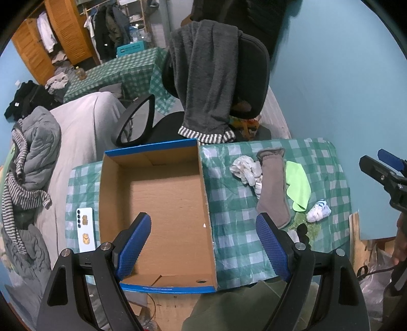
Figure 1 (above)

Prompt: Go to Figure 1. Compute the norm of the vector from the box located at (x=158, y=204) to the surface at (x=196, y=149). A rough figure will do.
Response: approximately 17cm

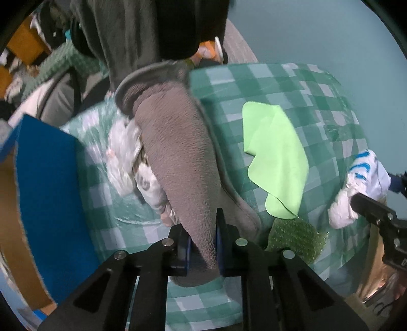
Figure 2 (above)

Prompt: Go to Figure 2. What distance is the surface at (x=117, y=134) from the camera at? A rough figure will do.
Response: approximately 14cm

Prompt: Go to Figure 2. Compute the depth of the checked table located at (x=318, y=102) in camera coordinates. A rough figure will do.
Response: approximately 19cm

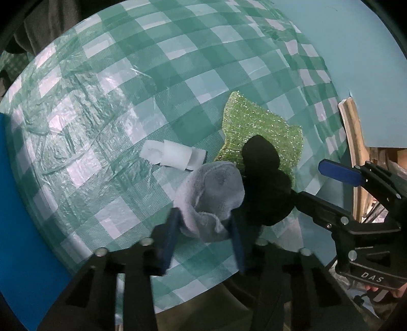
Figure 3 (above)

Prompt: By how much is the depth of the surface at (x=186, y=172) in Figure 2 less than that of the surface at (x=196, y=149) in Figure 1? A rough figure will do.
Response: 25cm

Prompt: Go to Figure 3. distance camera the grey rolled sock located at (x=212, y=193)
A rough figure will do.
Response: approximately 12cm

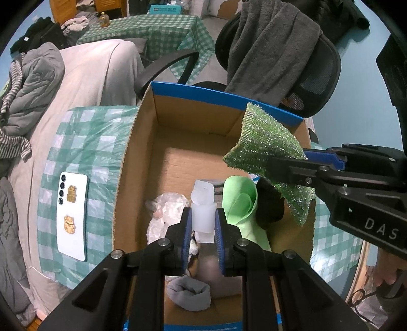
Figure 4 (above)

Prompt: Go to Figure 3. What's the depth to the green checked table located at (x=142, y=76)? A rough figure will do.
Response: approximately 14cm

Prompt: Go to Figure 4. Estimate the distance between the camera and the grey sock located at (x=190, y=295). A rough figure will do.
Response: approximately 16cm

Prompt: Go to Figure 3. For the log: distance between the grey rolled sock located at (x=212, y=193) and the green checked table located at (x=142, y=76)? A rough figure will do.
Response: approximately 14cm

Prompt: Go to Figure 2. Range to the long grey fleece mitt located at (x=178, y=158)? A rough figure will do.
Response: approximately 10cm

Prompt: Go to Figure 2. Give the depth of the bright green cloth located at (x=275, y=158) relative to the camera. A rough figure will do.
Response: approximately 18cm

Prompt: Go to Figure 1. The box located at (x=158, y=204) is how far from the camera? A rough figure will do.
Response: approximately 38cm

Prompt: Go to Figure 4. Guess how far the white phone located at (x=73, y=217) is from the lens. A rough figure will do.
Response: approximately 20cm

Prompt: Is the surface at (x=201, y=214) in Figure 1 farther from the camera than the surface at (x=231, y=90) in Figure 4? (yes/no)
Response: no

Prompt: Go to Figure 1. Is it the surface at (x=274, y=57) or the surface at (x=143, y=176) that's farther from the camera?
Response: the surface at (x=274, y=57)

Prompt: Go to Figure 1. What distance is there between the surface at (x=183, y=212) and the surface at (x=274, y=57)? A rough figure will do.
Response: approximately 105cm

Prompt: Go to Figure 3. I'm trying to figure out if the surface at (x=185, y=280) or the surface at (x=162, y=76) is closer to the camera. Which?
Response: the surface at (x=162, y=76)

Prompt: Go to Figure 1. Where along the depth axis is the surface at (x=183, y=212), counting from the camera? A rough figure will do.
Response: approximately 37cm

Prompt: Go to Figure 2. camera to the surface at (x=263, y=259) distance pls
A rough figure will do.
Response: approximately 6cm

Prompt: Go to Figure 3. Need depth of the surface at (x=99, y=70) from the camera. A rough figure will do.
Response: approximately 13cm

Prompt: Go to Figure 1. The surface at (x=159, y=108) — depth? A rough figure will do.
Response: approximately 137cm

